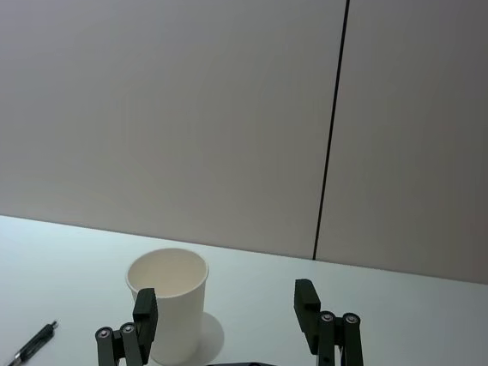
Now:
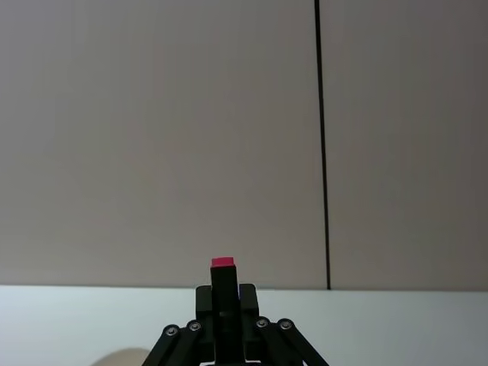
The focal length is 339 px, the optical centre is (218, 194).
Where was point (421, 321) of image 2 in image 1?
[379, 288]
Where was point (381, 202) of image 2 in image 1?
[363, 192]
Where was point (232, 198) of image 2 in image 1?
[256, 173]
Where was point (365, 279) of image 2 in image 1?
[343, 256]
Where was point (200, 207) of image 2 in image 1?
[229, 177]
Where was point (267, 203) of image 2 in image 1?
[280, 181]
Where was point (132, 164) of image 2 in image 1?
[187, 135]
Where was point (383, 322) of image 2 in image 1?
[352, 285]
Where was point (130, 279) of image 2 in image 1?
[156, 233]
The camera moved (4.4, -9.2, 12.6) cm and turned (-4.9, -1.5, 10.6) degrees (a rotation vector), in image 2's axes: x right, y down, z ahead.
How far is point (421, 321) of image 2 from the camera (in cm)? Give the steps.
Same point in image 1: (379, 288)
Lens distortion: small
Corrected for the turn = (379, 288) rotated by (4.9, 1.5, -10.6) degrees = (399, 227)
Parallax in y = 227 - 321 = -94 px
Pixels from centre = 227 - 194 = 33 px
Depth = (focal length · move down - pixels from centre · move ahead) / parallax = (339 · (-9.2) - 33 · 12.6) / (-94) = (-3118.8 - 415.8) / (-94) = -3534.6 / (-94) = 37.6 cm
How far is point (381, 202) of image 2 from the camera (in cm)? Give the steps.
Same point in image 1: (363, 192)
Lens distortion: small
Corrected for the turn = (363, 192) rotated by (4.9, 1.5, -10.6) degrees = (369, 135)
Parallax in y = 135 - 202 = -67 px
Pixels from centre = 135 - 194 = -59 px
Depth = (focal length · move down - pixels from centre · move ahead) / parallax = (339 · (-9.2) - (-59) · 12.6) / (-67) = (-3118.8 - (-743.4)) / (-67) = -2375.4 / (-67) = 35.5 cm
